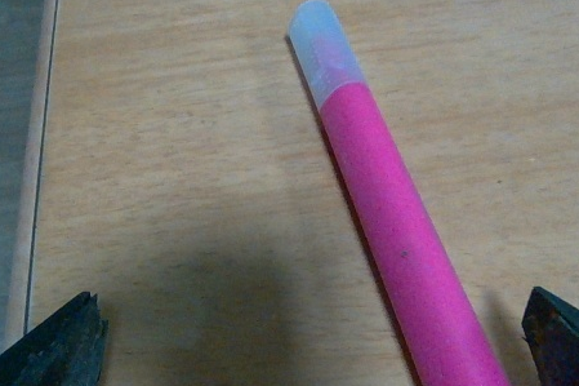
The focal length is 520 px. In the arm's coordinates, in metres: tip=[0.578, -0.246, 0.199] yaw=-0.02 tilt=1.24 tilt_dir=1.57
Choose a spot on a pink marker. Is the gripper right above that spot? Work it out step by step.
Pink marker: pixel (405, 262)
Spot straight below the gripper: (298, 348)
Gap right in the image ≈ 0.022 m
Gap up in the image ≈ 0.012 m
Image right, in the arm's axes = (cos(yaw), sin(yaw)) = (cos(-0.02), sin(-0.02)) = (1.000, -0.020)
Image up, in the arm's axes = (-sin(yaw), cos(yaw)) = (0.020, 1.000)
Move = gap right · image right + gap up · image up = 0.022 · (1.000, -0.020) + 0.012 · (0.020, 1.000) = (0.022, 0.012) m
New position = tip + move = (0.578, -0.246) + (0.022, 0.012) = (0.600, -0.234) m
Distance to move = √(0.022² + 0.012²) = 0.025 m
Lined up (within 0.02 m)? 0.025 ≥ 0.02, so no
